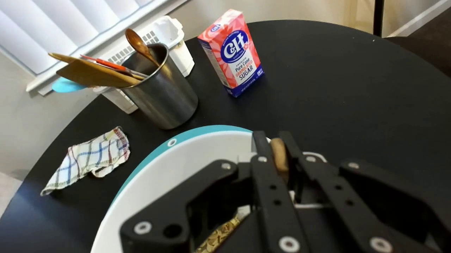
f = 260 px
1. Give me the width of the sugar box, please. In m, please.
0.103 meters wide.
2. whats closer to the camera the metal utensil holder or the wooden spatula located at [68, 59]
the wooden spatula
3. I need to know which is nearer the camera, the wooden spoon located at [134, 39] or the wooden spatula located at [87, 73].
Closer: the wooden spatula
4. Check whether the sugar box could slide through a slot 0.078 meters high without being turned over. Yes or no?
No
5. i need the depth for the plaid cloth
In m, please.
It's 0.657 meters away.
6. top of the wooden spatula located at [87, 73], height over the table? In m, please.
It reaches 0.266 meters.
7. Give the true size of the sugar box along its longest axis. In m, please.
It measures roughly 0.166 meters.
